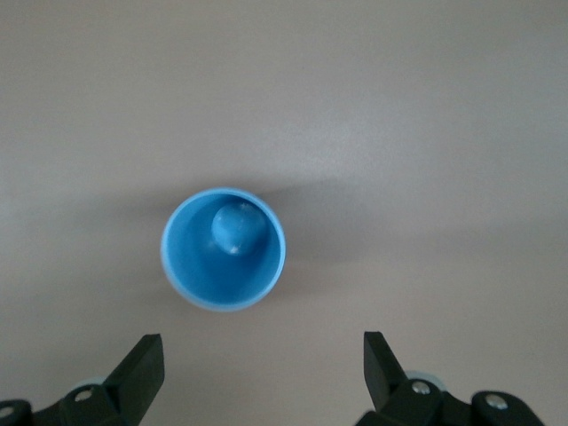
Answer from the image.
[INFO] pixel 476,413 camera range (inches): 3.7
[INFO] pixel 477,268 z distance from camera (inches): 13.0
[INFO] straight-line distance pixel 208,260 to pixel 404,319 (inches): 7.7
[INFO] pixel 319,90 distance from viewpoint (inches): 12.1
